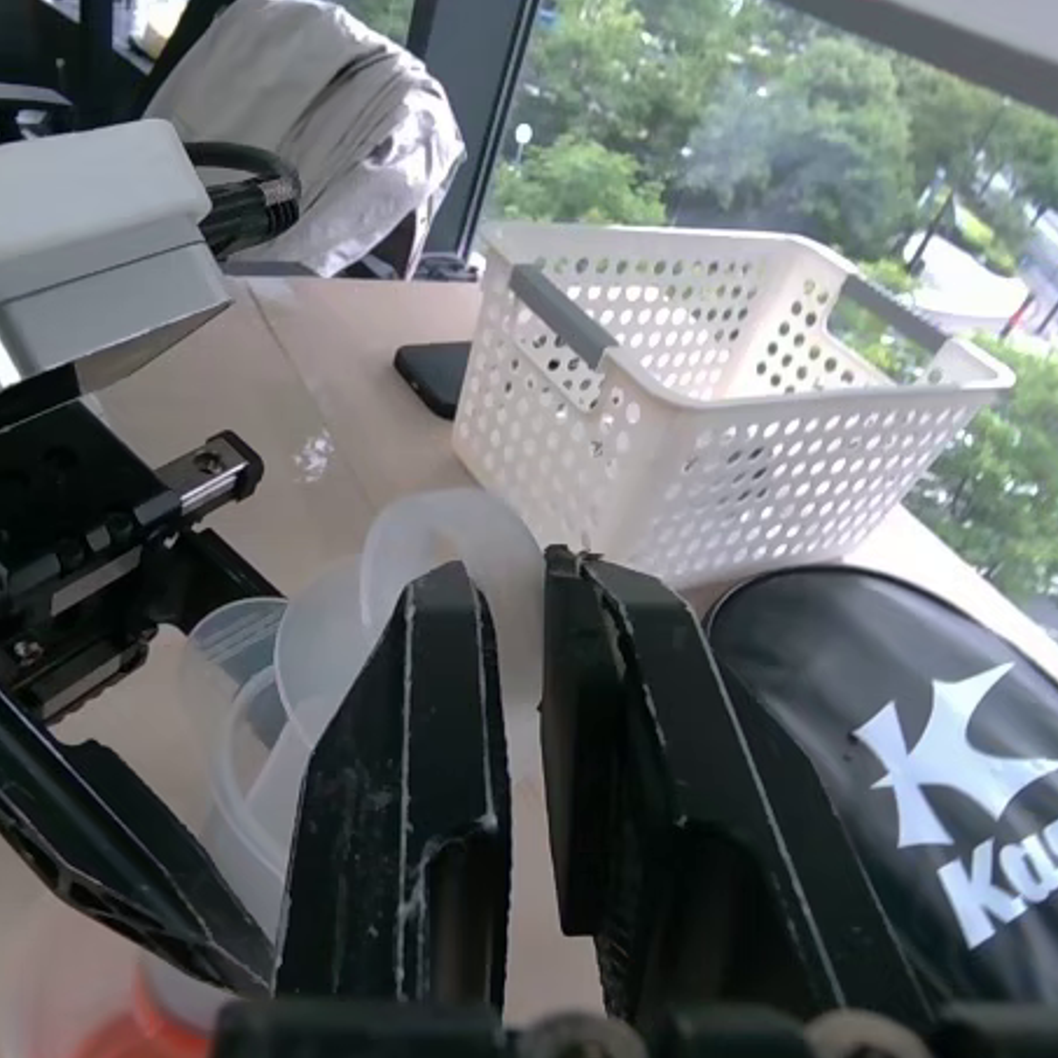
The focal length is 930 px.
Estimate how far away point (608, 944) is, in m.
0.07
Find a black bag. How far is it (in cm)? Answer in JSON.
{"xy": [1014, 834], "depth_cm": 32.8}
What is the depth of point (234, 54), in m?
0.87
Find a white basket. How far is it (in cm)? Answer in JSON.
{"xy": [666, 407], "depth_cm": 35.8}
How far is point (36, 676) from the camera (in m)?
0.17
